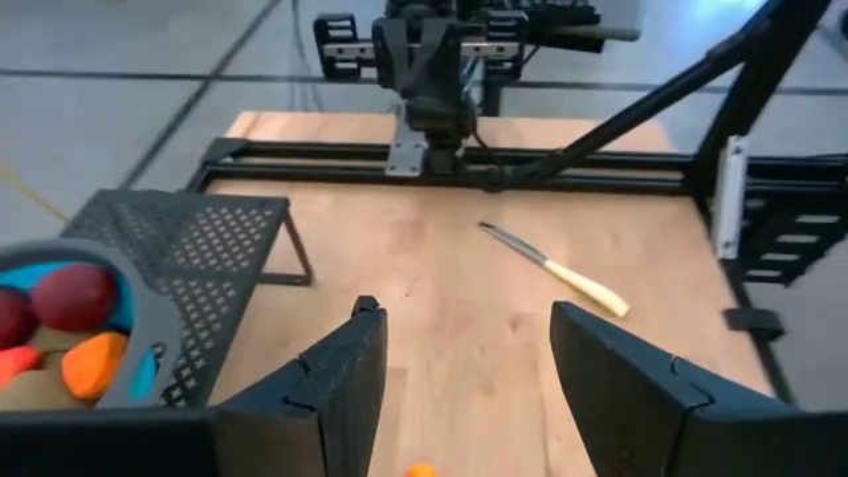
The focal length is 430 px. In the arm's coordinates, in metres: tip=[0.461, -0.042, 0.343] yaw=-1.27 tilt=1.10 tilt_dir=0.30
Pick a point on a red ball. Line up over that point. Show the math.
Red ball: pixel (74, 293)
Where the gripper would land: below the picture
Gap right in the picture ≈ -0.239 m
Gap up in the picture ≈ 0.103 m
Picture right, in the arm's axes = (cos(yaw), sin(yaw)) = (cos(-1.27), sin(-1.27)) = (0.296, -0.955)
Picture up, in the arm's axes = (-sin(yaw), cos(yaw)) = (0.955, 0.296)
Move = gap right × picture right + gap up × picture up = -0.239 × (0.296, -0.955) + 0.103 × (0.955, 0.296) = (0.028, 0.259) m
Target = tip + move = (0.461, -0.042) + (0.028, 0.259) = (0.489, 0.217) m
Distance to move = √(0.028² + 0.259²) = 0.261 m
Lined up to begin with (within 0.02 m)? 0.261 ≥ 0.02, so no
